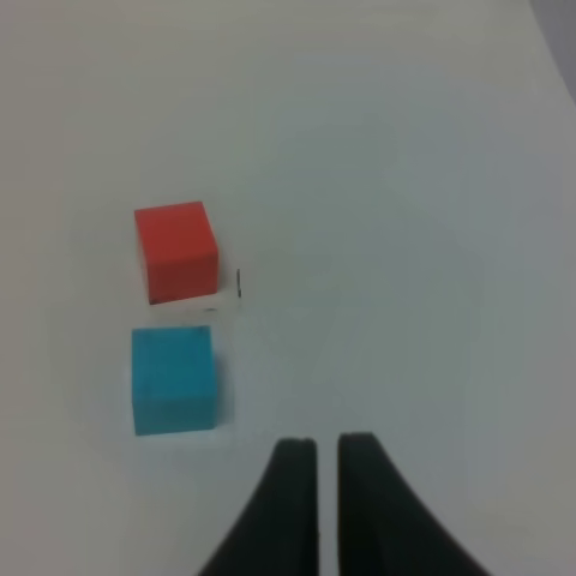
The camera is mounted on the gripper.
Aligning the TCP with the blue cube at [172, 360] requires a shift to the left.
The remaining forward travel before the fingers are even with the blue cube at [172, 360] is 224 millimetres.
